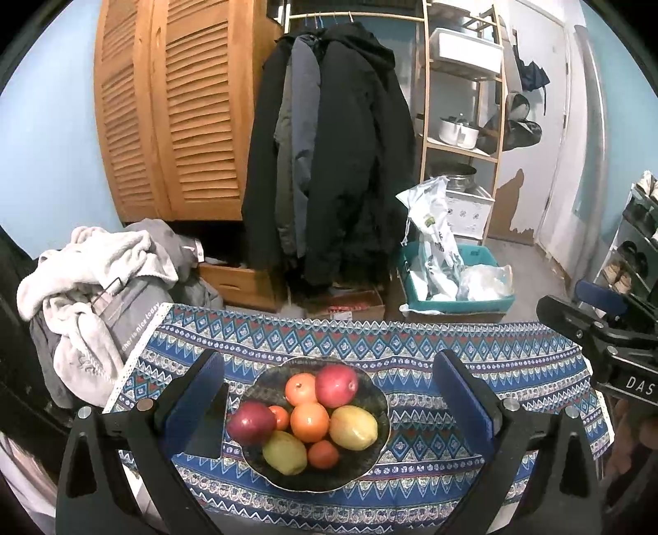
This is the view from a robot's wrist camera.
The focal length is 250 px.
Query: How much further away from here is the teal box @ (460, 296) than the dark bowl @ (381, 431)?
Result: 34.4 centimetres
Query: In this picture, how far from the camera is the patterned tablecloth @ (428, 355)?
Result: 46.5 centimetres
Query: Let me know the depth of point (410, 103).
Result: 83.9 centimetres
